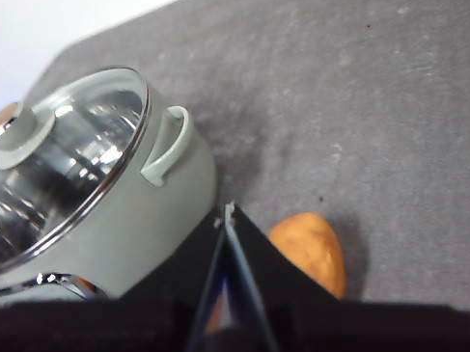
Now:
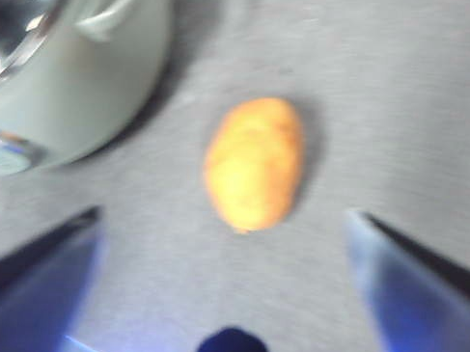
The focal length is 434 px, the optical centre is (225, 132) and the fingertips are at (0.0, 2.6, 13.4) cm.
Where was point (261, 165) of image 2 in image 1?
[303, 267]
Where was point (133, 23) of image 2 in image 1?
[184, 170]
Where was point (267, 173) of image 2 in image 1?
[310, 274]
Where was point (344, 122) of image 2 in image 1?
[379, 232]
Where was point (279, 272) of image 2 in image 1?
out of view
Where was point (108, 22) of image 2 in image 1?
[162, 166]
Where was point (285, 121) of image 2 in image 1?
[317, 228]
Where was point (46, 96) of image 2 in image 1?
[111, 237]
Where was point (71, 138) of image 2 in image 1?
[131, 280]
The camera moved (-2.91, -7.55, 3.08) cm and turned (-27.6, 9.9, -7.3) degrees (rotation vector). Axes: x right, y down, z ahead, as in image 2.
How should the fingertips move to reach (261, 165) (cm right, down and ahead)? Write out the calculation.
In image 1: (303, 267)
Lens distortion: small
With the camera's turn undone = (303, 267) rotated by (27.6, -9.9, 7.3) degrees = (221, 56)
Parallax in y = 56 − 165 = -109 px
Pixels from centre = 56 − 132 = -76 px
Depth = (focal length × move down − pixels from centre × move ahead) ÷ parallax = (434 × (-7.55) − (-76) × 3.08) ÷ (-109) = (-3276.7 − (-234.08)) ÷ (-109) = -3042.62 ÷ (-109) = 27.9 cm
Right of the camera = (x − centre x) × depth ÷ focal length = (261 − 225) × 27.9 ÷ 434 = 2.3 cm
Down from the camera = (y − centre y) × depth ÷ focal length = (165 − 132) × 27.9 ÷ 434 = 2.1 cm
From the fingertips = (right, down, depth) − fingertips = (2.3, 2.1, 27.9) − (0.0, 2.6, 13.4) = (2.3, -0.5, 14.5) cm
Between the fingers? no
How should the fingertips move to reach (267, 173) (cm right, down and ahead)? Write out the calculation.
In image 1: (310, 274)
Lens distortion: small
With the camera's turn undone = (310, 274) rotated by (27.6, -9.9, 7.3) degrees = (226, 63)
Parallax in y = 63 − 173 = -110 px
Pixels from centre = 63 − 132 = -69 px
Depth = (focal length × move down − pixels from centre × move ahead) ÷ parallax = (434 × (-7.55) − (-69) × 3.08) ÷ (-110) = (-3276.7 − (-212.52)) ÷ (-110) = -3064.18 ÷ (-110) = 27.9 cm
Right of the camera = (x − centre x) × depth ÷ focal length = (267 − 225) × 27.9 ÷ 434 = 2.7 cm
Down from the camera = (y − centre y) × depth ÷ focal length = (173 − 132) × 27.9 ÷ 434 = 2.6 cm
From the fingertips = (right, down, depth) − fingertips = (2.7, 2.6, 27.9) − (0.0, 2.6, 13.4) = (2.7, 0.0, 14.5) cm
Between the fingers? no
